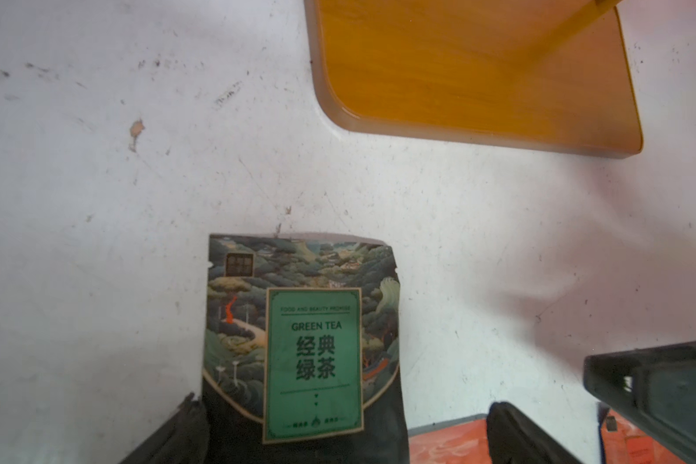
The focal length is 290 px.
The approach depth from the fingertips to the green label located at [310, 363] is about 0.019m.
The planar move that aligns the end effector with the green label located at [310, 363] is 0.013m left and 0.004m up.
